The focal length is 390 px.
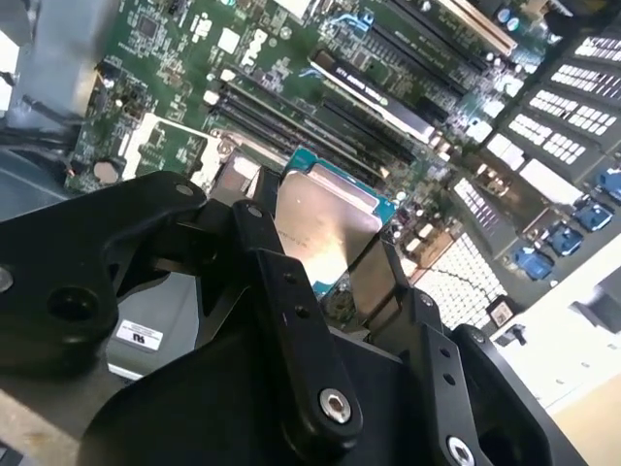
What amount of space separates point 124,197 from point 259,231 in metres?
0.034

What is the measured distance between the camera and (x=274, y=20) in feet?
0.893

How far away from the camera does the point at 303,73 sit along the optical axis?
0.951 ft

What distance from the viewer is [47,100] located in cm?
31.7

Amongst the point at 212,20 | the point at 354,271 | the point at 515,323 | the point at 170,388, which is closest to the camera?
the point at 170,388

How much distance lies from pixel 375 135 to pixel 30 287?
0.281 m

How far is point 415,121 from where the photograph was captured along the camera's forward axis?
0.784 feet

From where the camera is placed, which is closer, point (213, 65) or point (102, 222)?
point (102, 222)

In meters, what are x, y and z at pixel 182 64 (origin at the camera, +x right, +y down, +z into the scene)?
(-0.096, -0.127, 0.288)

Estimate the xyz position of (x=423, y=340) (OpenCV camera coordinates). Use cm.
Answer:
(2.8, 2.6, 9.3)

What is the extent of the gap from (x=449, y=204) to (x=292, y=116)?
0.156 m

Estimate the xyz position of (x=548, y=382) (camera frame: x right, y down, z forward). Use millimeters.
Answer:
(322, 203, 511)

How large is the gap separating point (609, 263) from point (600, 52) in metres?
0.147

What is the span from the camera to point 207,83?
0.294 metres

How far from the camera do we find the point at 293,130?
311 mm

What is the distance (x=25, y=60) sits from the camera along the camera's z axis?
219mm

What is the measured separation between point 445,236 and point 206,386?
0.991ft

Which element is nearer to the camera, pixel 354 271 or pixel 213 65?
pixel 354 271

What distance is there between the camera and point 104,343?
6.2 centimetres

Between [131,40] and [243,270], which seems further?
[131,40]

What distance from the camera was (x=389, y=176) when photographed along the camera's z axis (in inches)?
13.03

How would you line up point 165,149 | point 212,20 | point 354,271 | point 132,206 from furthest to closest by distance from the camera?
point 165,149
point 212,20
point 354,271
point 132,206

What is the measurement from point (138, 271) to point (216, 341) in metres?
0.034
